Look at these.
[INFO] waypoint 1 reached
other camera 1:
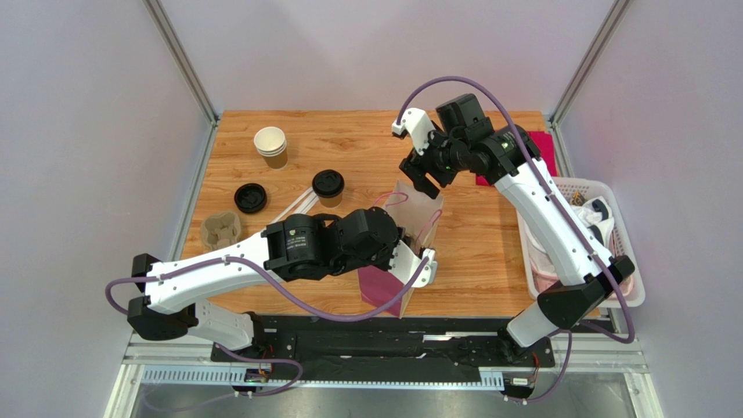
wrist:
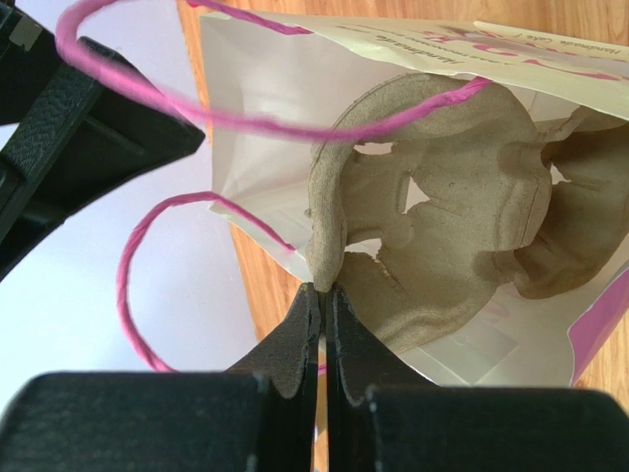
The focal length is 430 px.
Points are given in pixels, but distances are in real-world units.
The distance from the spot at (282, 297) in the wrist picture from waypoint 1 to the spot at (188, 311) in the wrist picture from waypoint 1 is 17.2 centimetres.
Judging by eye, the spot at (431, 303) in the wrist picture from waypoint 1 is 15.2 centimetres from the camera.
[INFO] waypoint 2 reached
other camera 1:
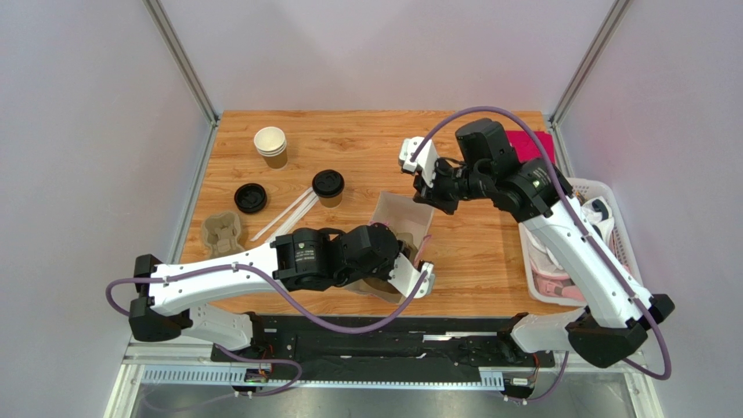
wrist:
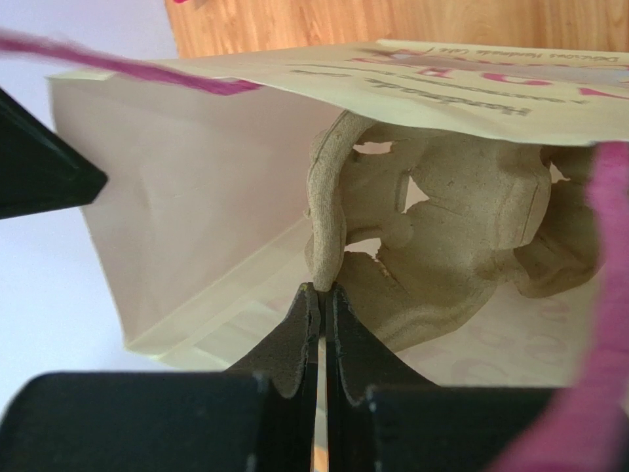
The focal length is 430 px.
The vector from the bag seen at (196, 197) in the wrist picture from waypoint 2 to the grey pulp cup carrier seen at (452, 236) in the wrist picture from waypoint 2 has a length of 10.5 centimetres.
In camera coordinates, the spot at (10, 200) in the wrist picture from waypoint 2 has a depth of 12.6 centimetres.
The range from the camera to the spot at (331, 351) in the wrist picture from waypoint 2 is 8.9 centimetres.
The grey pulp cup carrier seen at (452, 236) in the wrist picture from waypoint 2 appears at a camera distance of 15.2 centimetres.
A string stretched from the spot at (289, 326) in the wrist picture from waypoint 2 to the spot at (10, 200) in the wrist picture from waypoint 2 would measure 9.3 centimetres.
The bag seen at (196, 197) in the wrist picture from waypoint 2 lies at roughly 18.1 centimetres from the camera.
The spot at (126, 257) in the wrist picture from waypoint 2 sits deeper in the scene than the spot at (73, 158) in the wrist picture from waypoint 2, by 2.4 centimetres.
